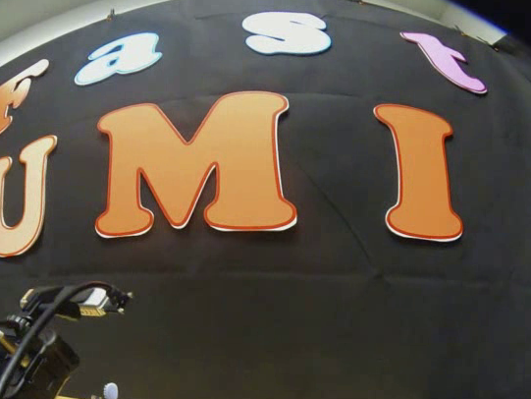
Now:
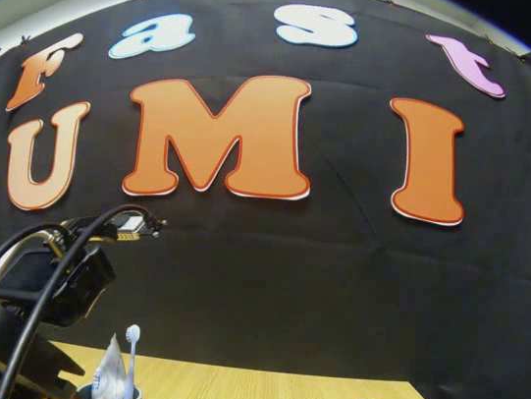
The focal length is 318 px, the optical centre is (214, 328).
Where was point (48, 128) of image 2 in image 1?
[17, 165]
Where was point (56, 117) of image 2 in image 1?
[24, 153]
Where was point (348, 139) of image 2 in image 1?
[333, 156]
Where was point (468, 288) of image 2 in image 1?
[474, 305]
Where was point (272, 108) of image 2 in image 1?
[248, 128]
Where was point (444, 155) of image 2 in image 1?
[436, 164]
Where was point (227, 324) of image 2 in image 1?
[220, 369]
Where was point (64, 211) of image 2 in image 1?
[39, 258]
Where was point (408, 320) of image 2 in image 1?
[414, 348]
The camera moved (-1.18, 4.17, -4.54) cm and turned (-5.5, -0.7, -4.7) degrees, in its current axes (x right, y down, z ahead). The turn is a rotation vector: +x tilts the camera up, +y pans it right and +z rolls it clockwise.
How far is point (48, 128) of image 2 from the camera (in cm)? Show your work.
In image 1: (17, 165)
Lens distortion: too large to triangulate
Depth by eye ≈ 58.5 cm
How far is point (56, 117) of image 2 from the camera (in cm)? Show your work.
In image 1: (24, 153)
Lens distortion: too large to triangulate
Depth by eye ≈ 56.7 cm
